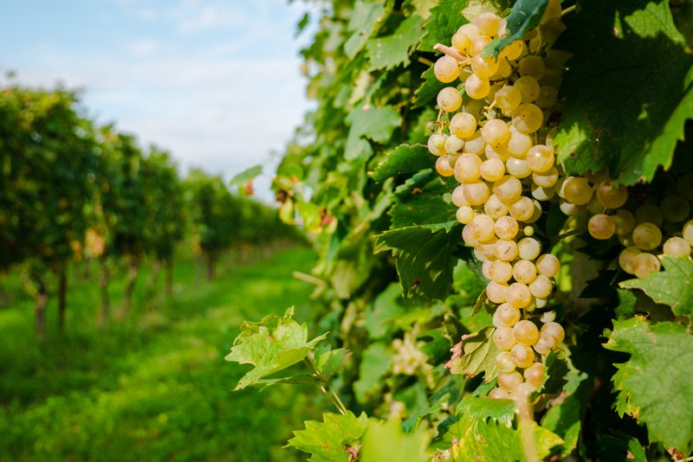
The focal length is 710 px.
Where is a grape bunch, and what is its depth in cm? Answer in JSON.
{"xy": [508, 178], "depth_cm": 39.6}
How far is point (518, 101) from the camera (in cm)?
37.8
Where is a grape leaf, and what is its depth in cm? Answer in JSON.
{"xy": [270, 346], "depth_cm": 43.6}
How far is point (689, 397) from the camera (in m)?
0.345
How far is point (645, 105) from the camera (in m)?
0.359
